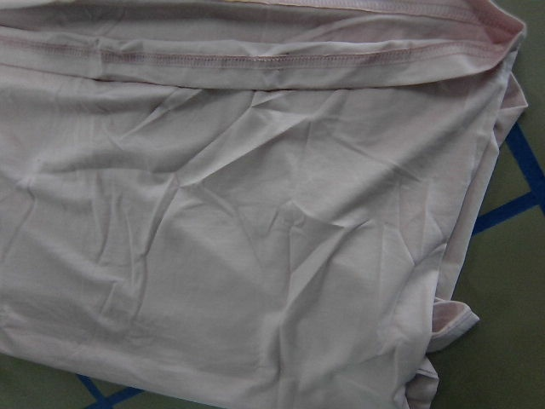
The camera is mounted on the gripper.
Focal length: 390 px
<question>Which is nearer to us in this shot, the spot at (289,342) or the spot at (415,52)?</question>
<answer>The spot at (415,52)</answer>
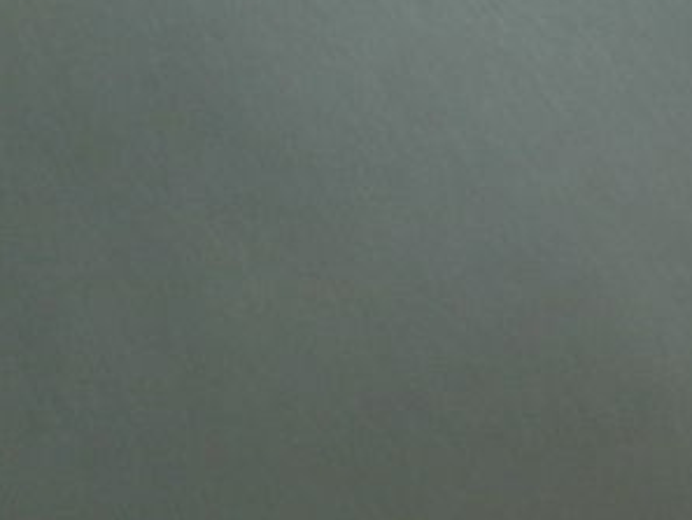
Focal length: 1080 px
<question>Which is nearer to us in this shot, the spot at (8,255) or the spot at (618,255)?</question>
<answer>The spot at (618,255)</answer>
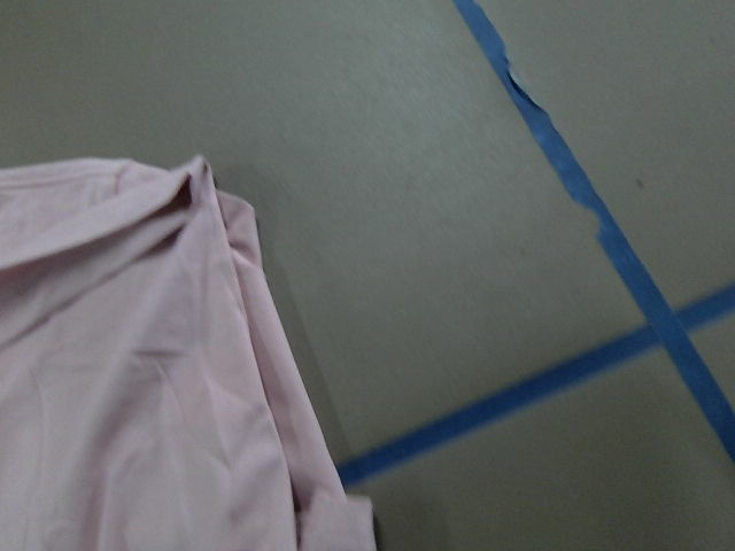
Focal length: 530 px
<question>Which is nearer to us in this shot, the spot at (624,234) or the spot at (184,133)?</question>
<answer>The spot at (624,234)</answer>
